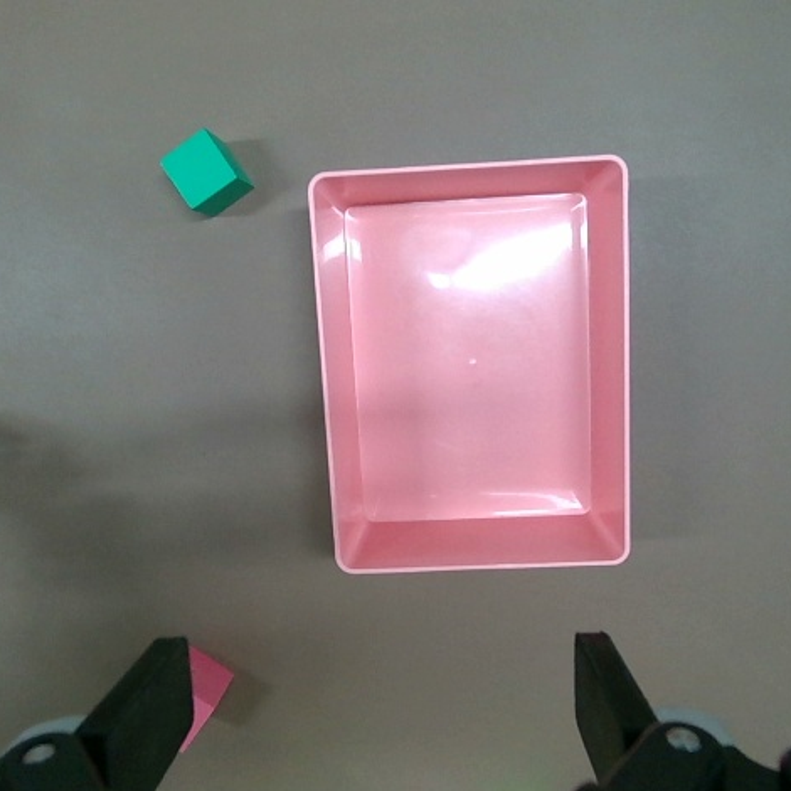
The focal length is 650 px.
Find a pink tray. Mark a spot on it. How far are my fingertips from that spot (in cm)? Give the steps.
Where the fingertips would meet: pixel (383, 643), depth: about 16.4 cm
Pink tray: pixel (473, 547), depth: about 57.0 cm
Ahead = object depth - fingertip depth = 57.0 - 16.4 = 40.6 cm
Right of the fingertips: about 5.2 cm
Down from the fingertips: about 6.4 cm
Distance = sqrt(ahead^2 + right^2 + down^2) = sqrt(40.6^2 + 5.2^2 + 6.4^2) = 41.4 cm
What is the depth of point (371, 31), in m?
0.565
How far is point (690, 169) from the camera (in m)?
0.570
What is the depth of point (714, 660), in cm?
64.4
